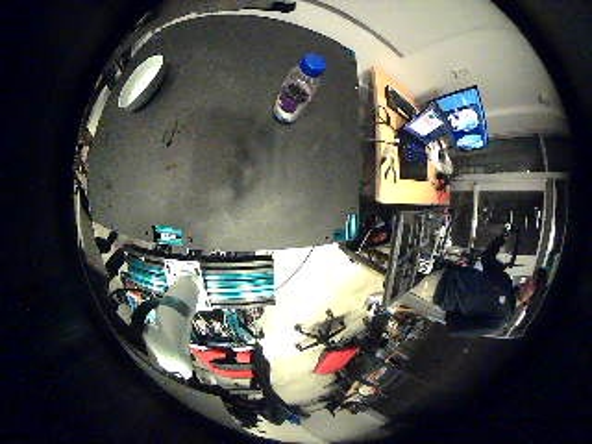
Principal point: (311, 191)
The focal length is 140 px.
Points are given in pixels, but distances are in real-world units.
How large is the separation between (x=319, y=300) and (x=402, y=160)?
152.2 centimetres

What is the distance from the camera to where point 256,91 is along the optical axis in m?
0.325

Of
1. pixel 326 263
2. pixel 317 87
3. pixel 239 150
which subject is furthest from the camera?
pixel 326 263

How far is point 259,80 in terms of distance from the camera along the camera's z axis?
32.9 centimetres

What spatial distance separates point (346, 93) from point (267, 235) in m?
0.547

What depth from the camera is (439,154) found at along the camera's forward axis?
1.045 meters

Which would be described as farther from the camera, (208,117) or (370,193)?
(370,193)

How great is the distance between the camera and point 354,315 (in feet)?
4.817

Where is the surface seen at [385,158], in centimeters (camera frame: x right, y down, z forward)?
(26.3, -11.9, 53.0)

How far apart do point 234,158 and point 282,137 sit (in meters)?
0.133

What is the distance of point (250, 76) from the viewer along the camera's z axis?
0.316 metres

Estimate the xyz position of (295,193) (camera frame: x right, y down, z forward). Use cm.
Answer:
(-6.4, 1.4, 36.5)

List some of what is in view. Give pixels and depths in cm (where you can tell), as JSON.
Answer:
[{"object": "orange desk", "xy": [393, 148], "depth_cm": 59.2}, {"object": "clear bottle", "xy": [298, 87]}, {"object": "dark table", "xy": [222, 167], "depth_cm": 28.7}, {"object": "lit monitor", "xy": [454, 121]}]

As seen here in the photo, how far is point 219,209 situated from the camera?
0.278 m

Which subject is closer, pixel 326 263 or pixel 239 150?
pixel 239 150

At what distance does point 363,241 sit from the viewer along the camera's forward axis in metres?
1.074

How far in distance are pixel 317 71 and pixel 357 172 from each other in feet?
1.111

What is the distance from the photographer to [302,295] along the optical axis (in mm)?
1164
